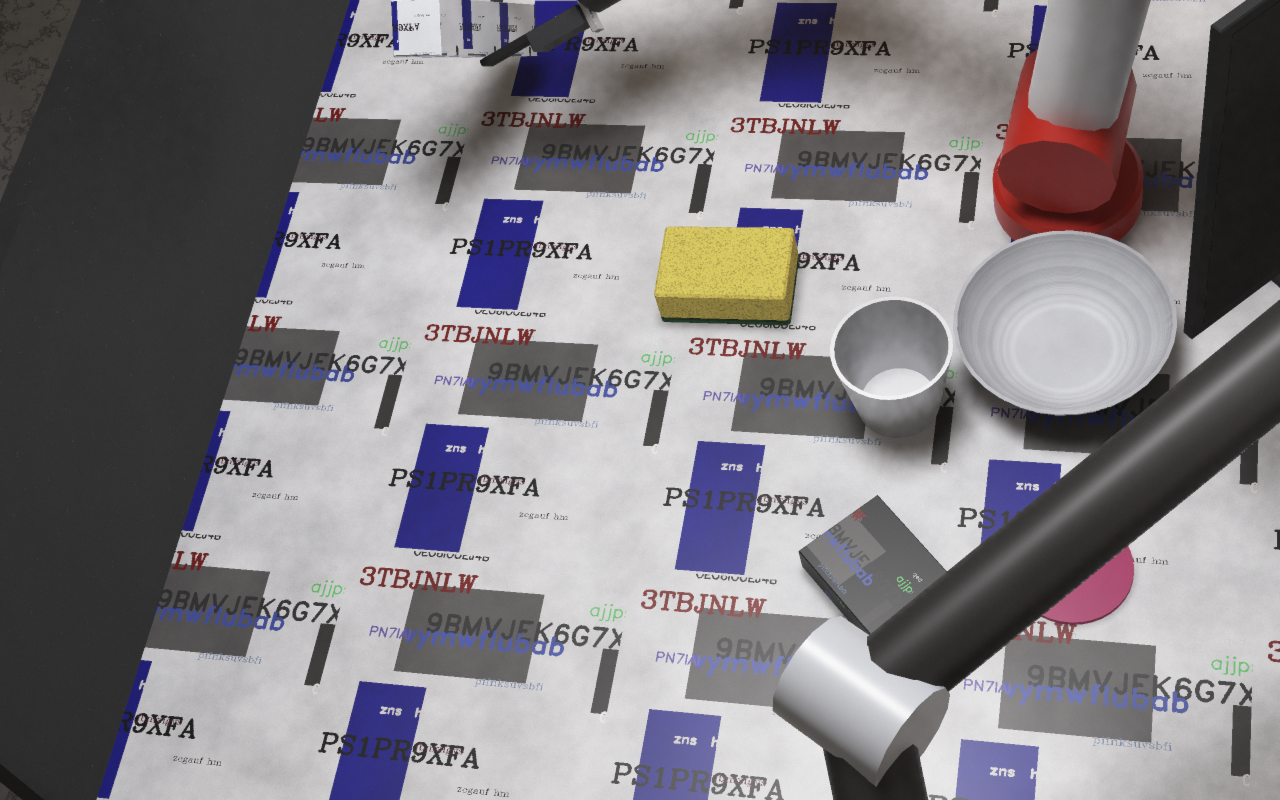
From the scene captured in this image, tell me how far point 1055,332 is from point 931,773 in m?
0.36

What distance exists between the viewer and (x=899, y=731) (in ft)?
3.64

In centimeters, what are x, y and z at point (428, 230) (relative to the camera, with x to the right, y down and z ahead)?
(-17.8, -14.3, 170.2)

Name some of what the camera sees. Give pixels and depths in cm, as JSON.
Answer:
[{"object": "sponge", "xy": [727, 275], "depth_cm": 157.5}, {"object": "cup", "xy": [893, 363], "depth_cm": 154.2}]

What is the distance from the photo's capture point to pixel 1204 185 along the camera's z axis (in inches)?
48.09

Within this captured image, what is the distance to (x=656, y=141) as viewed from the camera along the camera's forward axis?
1708 mm

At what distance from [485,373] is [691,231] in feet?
0.66

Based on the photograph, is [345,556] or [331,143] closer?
[345,556]

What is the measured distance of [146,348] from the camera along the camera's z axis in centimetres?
151.7

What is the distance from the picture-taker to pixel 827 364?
1.56 meters

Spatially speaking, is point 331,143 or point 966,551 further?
point 331,143

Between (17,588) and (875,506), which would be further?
(875,506)

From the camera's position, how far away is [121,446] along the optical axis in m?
1.49

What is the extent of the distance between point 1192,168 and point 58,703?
95.0 centimetres

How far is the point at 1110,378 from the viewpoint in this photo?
1.51 meters

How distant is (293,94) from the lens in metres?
1.75

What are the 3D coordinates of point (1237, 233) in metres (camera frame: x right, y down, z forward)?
(0.382, -0.106, 1.291)

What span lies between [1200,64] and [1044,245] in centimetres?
23.9
